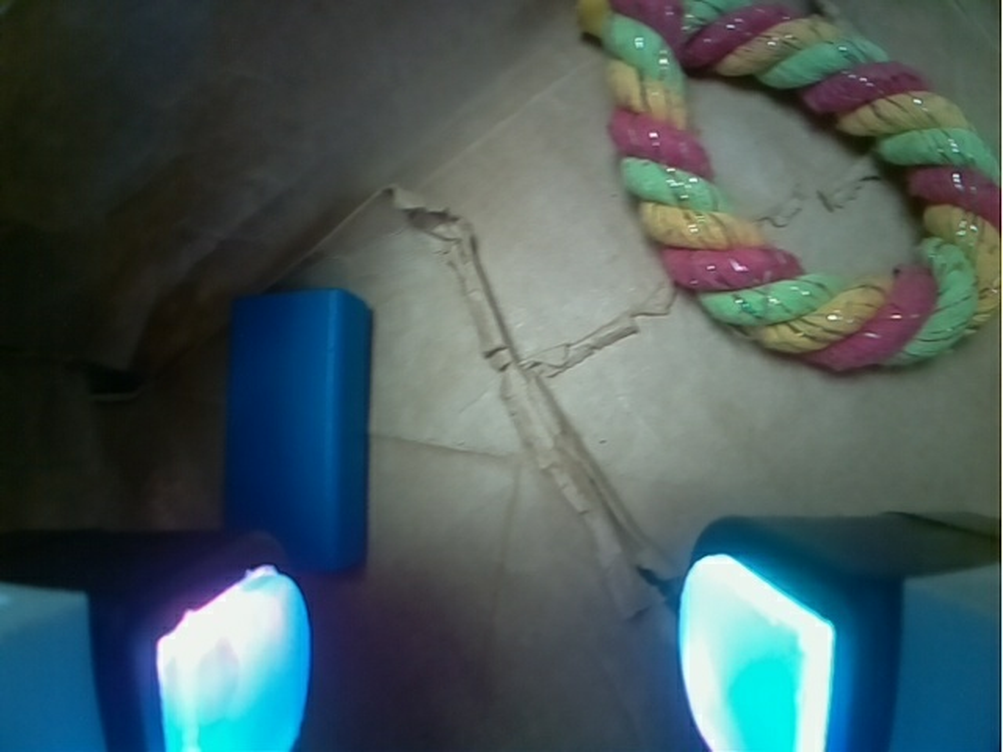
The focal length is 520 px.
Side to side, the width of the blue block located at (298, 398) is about 3 centimetres.
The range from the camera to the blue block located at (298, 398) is 12 centimetres.
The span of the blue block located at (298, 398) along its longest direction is 6 centimetres.
